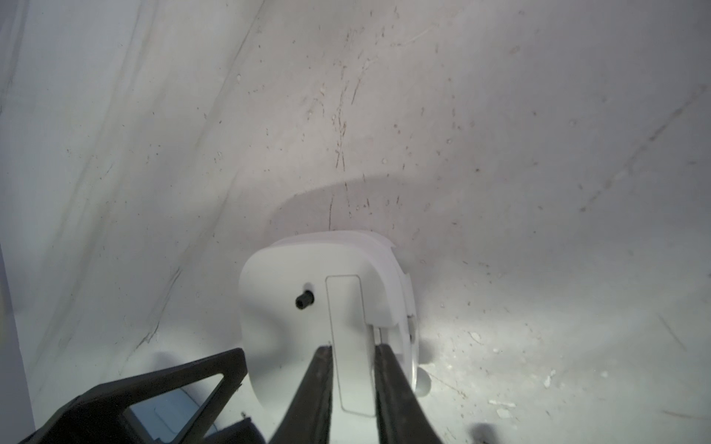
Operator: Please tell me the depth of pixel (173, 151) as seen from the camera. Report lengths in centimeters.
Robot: The range from the camera to pixel (173, 151) is 21.3 centimeters.
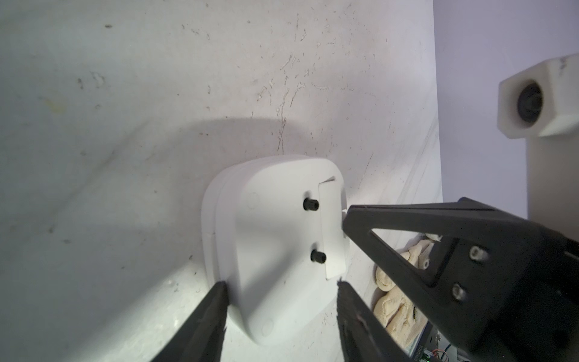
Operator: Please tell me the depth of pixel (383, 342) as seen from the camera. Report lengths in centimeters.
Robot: The range from the camera to pixel (383, 342) is 6.3 centimeters.
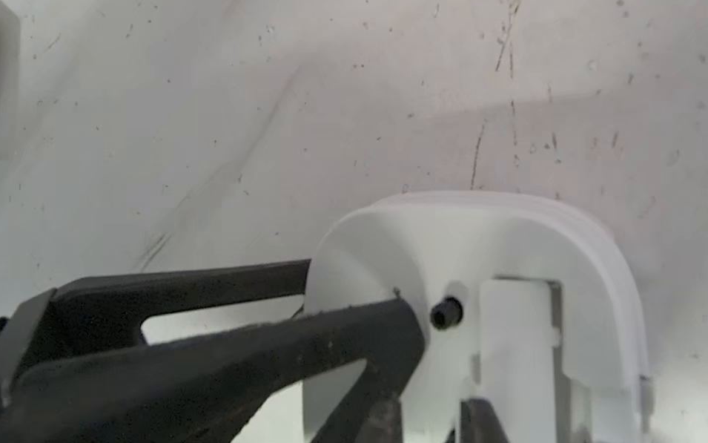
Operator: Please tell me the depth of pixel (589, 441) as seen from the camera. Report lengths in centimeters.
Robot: The range from the camera to pixel (589, 441) is 11.3 centimeters.
